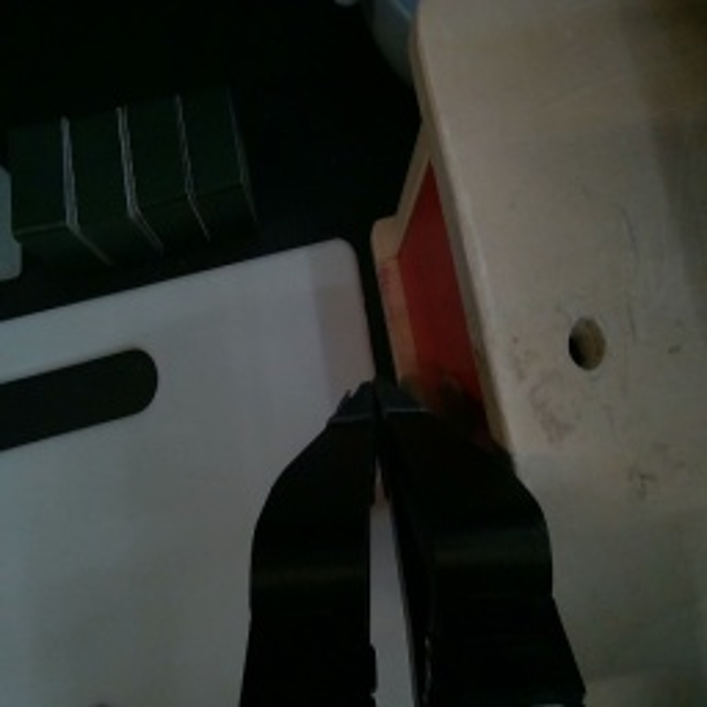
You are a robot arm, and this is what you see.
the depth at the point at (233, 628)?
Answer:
Approx. 18.5 cm.
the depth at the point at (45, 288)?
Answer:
Approx. 19.5 cm.
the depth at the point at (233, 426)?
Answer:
Approx. 19.6 cm.
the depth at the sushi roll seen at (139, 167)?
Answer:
Approx. 16.0 cm.
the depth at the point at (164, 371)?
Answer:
Approx. 19.6 cm.
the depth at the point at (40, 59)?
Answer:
Approx. 20.8 cm.
